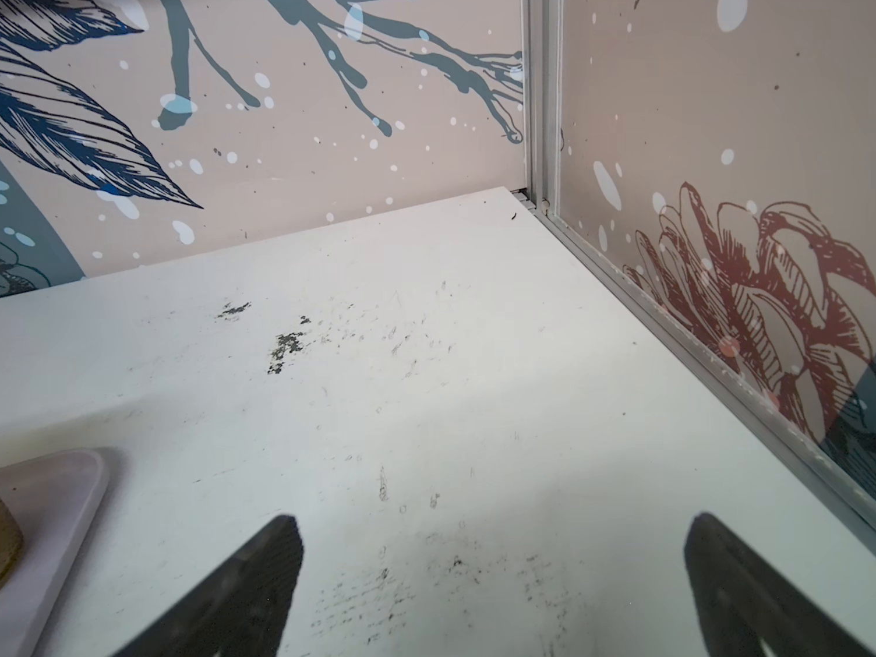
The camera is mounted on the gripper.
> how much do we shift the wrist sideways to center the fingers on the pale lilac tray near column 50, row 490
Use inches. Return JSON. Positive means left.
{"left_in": 10.6}
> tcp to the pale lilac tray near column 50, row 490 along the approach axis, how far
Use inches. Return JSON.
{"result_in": 4.3}
